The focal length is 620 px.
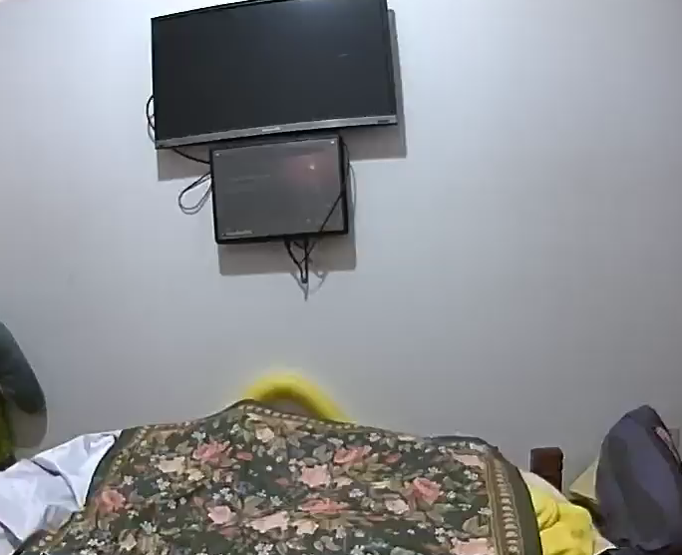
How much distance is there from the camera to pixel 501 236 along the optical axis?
183.9cm

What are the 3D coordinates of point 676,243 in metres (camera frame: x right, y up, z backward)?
(1.095, 0.147, -1.797)

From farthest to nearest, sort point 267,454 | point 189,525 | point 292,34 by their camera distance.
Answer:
1. point 292,34
2. point 267,454
3. point 189,525

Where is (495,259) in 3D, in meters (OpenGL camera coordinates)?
(0.471, 0.064, -1.844)

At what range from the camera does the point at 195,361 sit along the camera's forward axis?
1928 mm

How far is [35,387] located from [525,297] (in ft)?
5.449

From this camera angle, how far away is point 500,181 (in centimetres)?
183.2

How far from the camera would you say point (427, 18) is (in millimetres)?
1822

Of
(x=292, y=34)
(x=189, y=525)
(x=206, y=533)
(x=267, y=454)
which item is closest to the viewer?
(x=206, y=533)

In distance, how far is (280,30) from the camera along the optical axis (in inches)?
70.70

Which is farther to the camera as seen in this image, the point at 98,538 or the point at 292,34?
the point at 292,34

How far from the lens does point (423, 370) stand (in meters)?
1.878

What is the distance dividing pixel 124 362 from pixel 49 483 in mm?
985

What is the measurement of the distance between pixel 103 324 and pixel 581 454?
1652 mm

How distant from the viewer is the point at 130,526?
85.6 cm

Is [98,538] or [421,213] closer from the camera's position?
[98,538]

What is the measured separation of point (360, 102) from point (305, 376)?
0.863 meters

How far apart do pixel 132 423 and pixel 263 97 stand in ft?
3.777

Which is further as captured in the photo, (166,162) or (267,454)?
(166,162)

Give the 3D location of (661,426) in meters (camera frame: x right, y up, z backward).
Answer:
(1.017, -0.436, -1.702)

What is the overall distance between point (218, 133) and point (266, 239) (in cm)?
36.2

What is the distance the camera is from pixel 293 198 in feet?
5.920

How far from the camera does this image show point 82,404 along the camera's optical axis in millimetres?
1959
